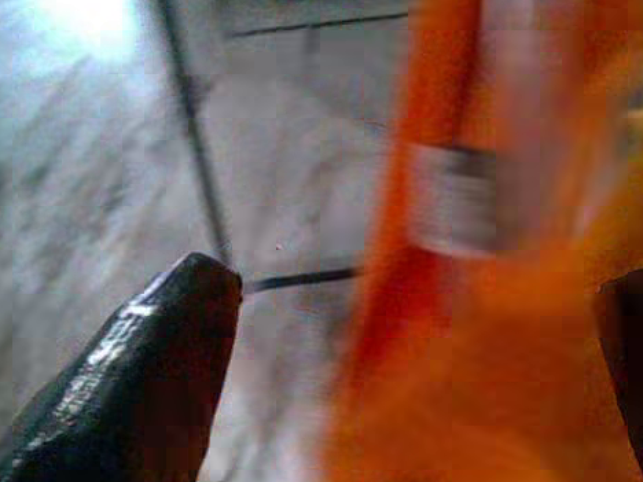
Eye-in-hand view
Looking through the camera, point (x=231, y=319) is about 0.10 m away.
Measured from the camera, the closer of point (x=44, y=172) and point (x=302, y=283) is point (x=302, y=283).
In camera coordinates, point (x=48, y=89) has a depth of 1.11 m.
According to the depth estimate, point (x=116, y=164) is 1.01 m from the camera.
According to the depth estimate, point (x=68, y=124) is 1.06 m from the camera.
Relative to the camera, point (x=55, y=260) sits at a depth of 0.92 m.
